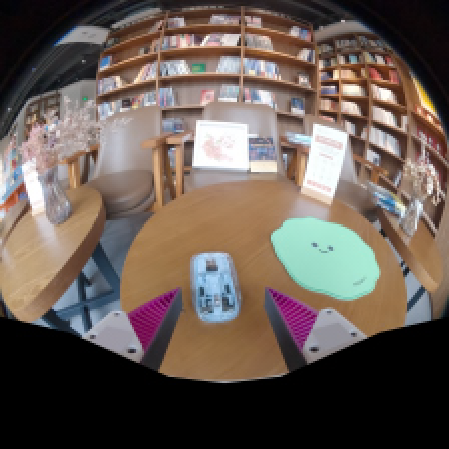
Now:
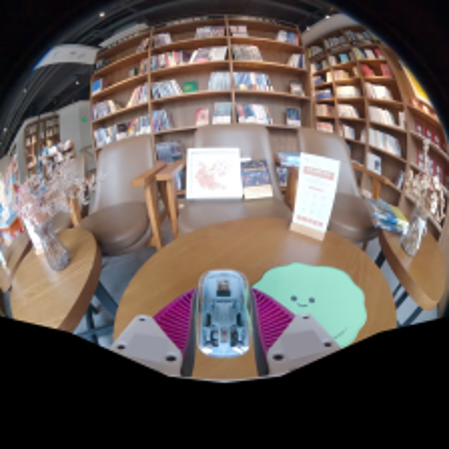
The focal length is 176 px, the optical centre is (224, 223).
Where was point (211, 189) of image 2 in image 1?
[217, 160]
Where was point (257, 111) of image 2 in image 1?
[263, 96]
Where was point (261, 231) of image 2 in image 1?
[274, 191]
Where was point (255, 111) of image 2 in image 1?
[261, 96]
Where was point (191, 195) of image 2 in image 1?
[198, 163]
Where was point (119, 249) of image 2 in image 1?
[122, 211]
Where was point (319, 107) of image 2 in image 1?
[323, 101]
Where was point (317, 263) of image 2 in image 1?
[329, 220]
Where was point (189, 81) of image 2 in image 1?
[198, 63]
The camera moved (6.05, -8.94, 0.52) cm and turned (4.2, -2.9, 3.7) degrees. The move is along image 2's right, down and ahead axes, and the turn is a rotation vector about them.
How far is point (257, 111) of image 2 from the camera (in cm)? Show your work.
In image 1: (263, 96)
Lens distortion: too large to triangulate
Depth ≈ 153.4 cm
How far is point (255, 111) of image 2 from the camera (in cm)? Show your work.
In image 1: (261, 96)
Lens distortion: too large to triangulate
Depth ≈ 153.3 cm
